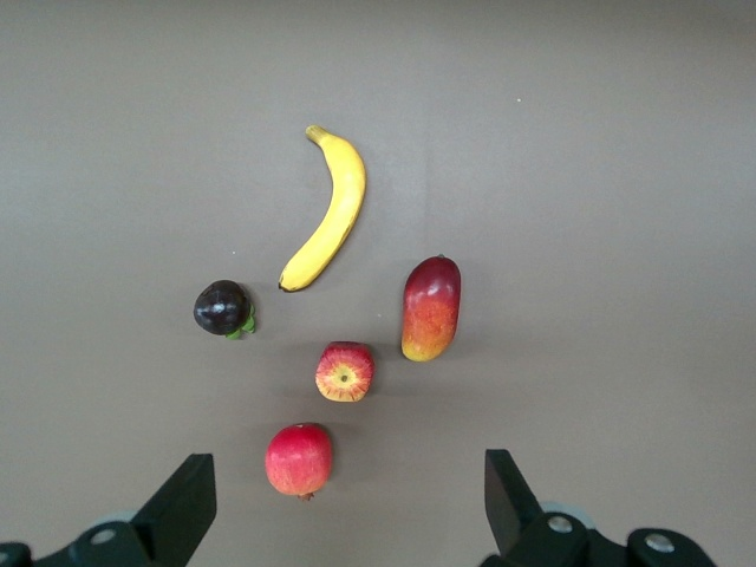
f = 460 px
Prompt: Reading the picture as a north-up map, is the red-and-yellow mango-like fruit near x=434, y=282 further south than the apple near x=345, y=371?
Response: no

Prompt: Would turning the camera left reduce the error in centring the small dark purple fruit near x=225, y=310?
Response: yes

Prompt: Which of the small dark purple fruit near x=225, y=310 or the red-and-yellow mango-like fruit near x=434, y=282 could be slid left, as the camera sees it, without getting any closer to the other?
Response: the small dark purple fruit

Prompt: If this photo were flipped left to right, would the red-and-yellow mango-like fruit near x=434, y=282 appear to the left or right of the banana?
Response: left

